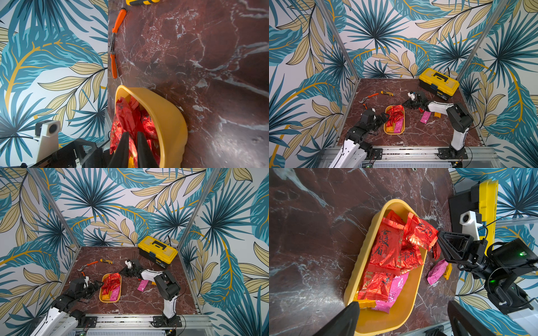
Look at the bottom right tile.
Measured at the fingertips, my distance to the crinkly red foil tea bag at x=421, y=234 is 159 millimeters.
